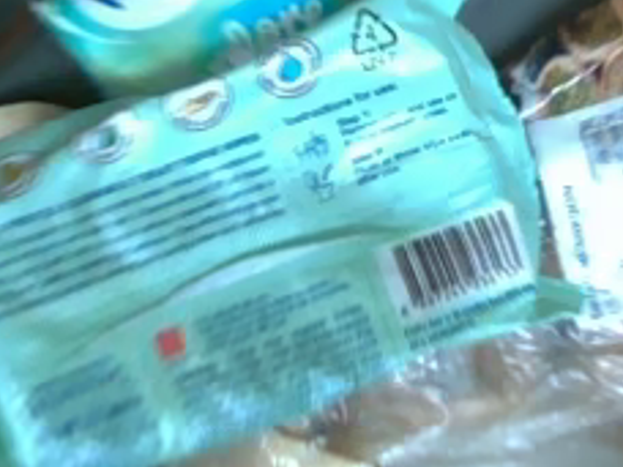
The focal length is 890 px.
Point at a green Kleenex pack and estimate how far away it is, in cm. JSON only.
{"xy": [206, 252], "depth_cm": 17.3}
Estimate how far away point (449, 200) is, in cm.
18.2
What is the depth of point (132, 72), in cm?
20.1
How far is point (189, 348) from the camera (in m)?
0.17
